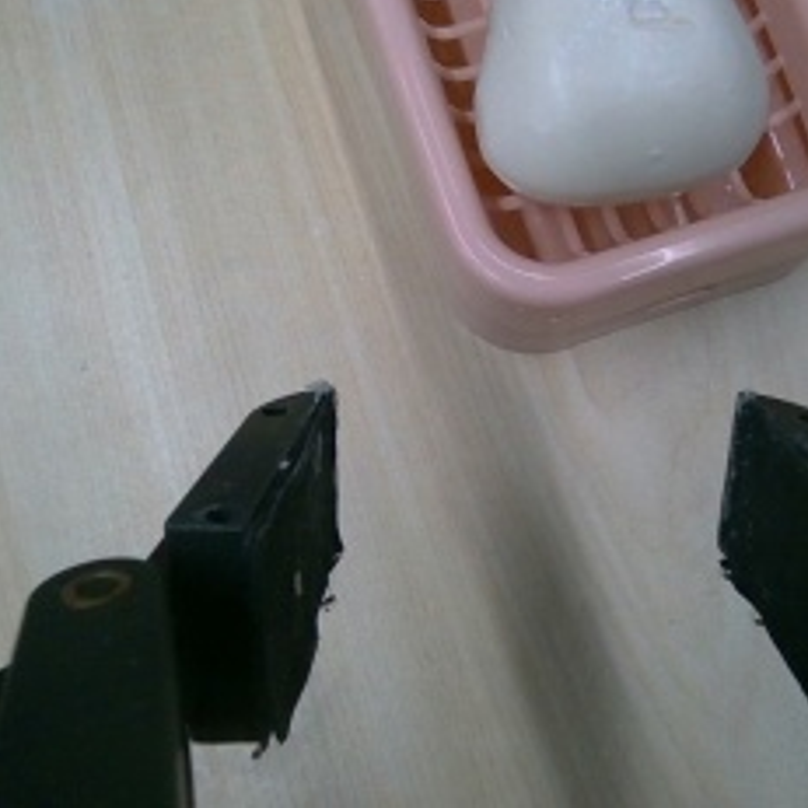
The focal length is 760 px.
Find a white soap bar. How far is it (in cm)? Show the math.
Pixel: (620, 103)
Endpoints: (477, 87), (764, 87)
Span in pixels = 764 - 477 = 287 px
True span: about 4.8 cm
Distance = focal length * true span / span in pixels = 760 * 4.8 / 287 = 12.7 cm
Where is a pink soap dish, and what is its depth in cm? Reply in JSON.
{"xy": [568, 274], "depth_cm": 13.2}
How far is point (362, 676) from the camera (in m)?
0.155
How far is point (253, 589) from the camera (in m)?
0.068
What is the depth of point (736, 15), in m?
0.125
